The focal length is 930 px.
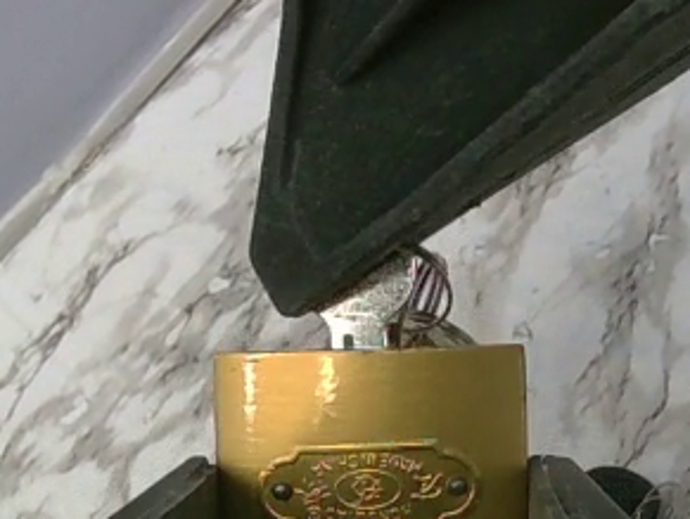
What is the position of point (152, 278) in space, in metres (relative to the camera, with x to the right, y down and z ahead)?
(-0.089, 0.010, 0.446)

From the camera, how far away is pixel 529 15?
0.118m

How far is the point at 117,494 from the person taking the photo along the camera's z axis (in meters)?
0.381

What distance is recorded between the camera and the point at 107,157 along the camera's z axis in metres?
0.523

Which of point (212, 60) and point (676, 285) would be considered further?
point (212, 60)

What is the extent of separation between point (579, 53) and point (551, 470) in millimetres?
58

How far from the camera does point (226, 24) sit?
1.770 feet

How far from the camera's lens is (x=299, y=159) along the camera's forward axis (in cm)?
14.1

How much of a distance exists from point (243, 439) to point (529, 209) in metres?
0.244

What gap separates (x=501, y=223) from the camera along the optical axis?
0.364 metres

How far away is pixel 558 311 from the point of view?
1.078ft

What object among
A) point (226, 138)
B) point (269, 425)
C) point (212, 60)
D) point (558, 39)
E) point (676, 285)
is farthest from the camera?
point (212, 60)

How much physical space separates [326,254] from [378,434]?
2.8cm

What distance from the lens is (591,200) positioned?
349mm

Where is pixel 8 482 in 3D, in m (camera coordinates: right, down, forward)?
(-0.149, 0.099, 0.416)

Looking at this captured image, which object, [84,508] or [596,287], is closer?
[596,287]

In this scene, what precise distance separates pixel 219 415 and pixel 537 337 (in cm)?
20.7

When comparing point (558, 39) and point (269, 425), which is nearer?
point (558, 39)

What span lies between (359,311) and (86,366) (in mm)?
315

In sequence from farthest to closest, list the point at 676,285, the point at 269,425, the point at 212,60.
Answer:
the point at 212,60
the point at 676,285
the point at 269,425

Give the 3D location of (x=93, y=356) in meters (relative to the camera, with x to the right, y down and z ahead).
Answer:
(-0.115, 0.046, 0.436)

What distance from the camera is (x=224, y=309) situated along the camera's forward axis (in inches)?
16.22
